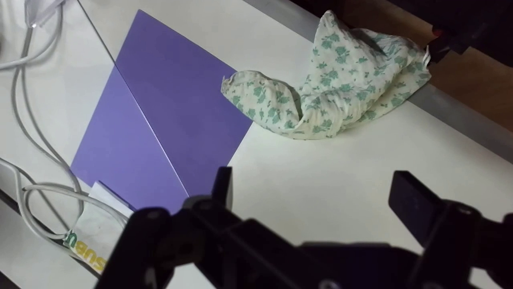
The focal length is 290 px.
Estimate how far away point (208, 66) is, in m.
0.466
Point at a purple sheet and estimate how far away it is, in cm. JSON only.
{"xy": [168, 129], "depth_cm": 49.7}
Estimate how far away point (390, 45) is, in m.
0.422
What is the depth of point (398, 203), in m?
0.153
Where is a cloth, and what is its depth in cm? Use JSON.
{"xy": [367, 72], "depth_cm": 39.8}
